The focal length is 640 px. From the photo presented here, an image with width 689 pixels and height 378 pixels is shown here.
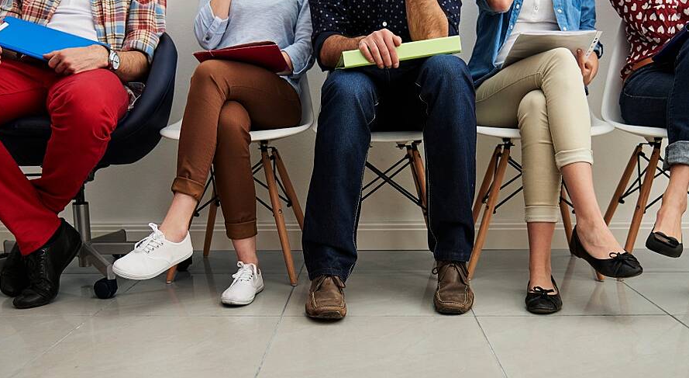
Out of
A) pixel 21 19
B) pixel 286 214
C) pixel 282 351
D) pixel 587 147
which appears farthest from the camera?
pixel 286 214

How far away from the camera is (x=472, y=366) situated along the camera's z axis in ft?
3.92

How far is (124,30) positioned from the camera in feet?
6.28

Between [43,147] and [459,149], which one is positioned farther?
[43,147]

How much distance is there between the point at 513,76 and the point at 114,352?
1188mm

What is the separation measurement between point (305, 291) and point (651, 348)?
2.85 feet

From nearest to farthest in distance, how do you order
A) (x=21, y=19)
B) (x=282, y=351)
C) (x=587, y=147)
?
1. (x=282, y=351)
2. (x=587, y=147)
3. (x=21, y=19)

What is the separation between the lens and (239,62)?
1722 millimetres

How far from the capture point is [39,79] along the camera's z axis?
179 cm

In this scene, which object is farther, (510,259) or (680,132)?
(510,259)

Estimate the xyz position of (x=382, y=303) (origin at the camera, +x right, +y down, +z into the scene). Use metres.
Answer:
(0.10, 0.29, 1.62)

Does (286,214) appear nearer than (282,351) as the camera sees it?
No

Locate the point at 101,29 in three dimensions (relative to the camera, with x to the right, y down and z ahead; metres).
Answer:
(-0.73, -0.48, 1.91)

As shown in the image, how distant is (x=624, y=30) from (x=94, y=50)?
1608 millimetres

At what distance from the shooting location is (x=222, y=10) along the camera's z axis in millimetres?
1984

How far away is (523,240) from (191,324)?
1370 millimetres

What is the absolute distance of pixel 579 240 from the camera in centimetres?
152

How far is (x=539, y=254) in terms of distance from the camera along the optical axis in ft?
5.25

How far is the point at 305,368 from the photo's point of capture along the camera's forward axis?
3.93ft

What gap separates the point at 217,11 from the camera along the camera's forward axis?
78.0 inches

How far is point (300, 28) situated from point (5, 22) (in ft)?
2.66

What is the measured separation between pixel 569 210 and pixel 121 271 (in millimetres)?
1428

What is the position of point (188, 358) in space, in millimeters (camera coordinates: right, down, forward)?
(-309, 337, 1255)
